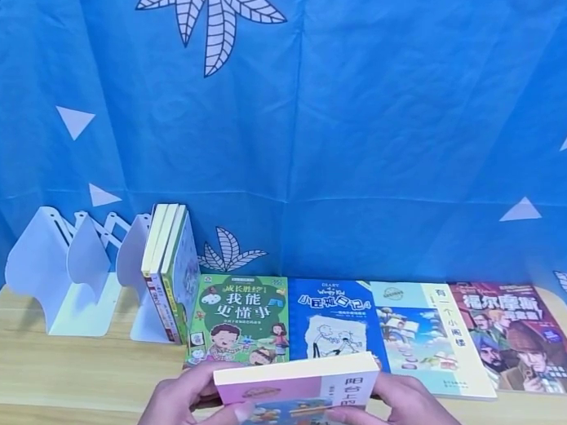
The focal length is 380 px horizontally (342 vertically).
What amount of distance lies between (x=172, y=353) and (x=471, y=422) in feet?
1.405

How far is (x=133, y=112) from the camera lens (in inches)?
18.45

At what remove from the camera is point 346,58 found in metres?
0.423

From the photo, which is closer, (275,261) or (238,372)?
(238,372)

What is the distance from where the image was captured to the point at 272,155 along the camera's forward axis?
0.515 meters

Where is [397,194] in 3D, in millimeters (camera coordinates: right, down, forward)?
(158, -28, 581)

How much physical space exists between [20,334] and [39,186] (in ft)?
0.933

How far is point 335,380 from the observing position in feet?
1.092

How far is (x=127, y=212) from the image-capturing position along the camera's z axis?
0.602 m

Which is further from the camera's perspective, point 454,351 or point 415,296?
point 415,296

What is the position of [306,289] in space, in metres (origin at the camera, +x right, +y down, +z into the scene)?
(0.038, 0.152, 0.698)

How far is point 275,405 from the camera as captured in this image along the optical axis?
0.362m

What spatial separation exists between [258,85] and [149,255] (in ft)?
0.893

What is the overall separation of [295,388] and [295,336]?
29.6 centimetres

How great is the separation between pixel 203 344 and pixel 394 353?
292 mm

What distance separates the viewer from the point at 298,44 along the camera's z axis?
40.9 centimetres

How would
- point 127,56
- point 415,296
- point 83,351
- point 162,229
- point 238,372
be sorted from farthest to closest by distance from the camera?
1. point 415,296
2. point 83,351
3. point 162,229
4. point 127,56
5. point 238,372

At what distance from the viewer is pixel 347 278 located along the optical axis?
2.358 feet

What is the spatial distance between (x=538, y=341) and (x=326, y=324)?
1.042ft

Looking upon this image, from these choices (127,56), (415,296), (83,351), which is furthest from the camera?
(415,296)

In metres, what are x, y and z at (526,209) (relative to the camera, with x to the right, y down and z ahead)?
(0.335, -0.005, 0.599)

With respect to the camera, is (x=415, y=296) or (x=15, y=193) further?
(x=415, y=296)

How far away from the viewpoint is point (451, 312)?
0.680 meters
